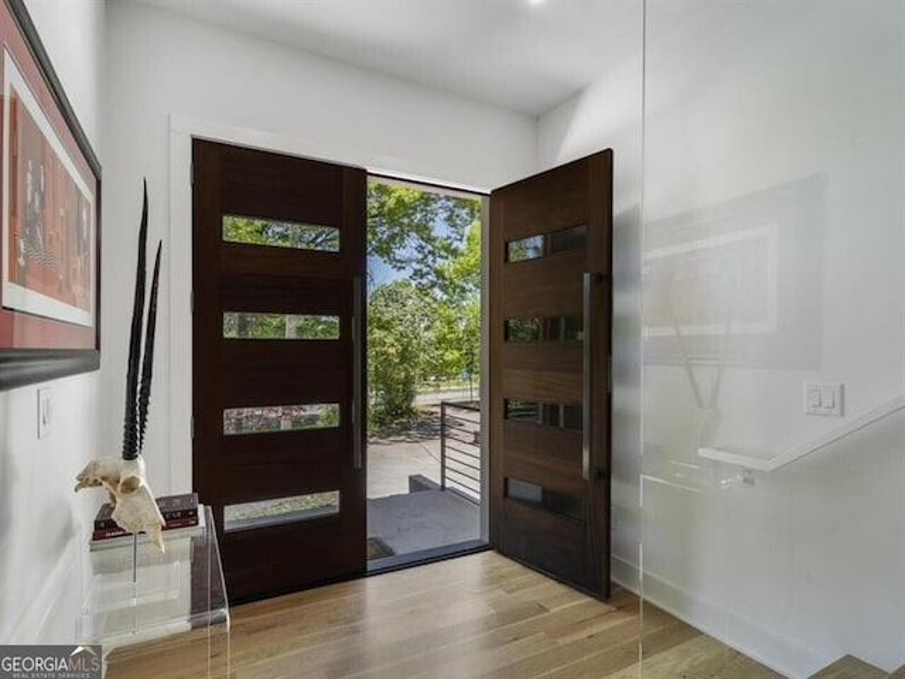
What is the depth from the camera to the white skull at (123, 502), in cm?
126.8
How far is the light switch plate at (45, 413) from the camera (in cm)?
123.9
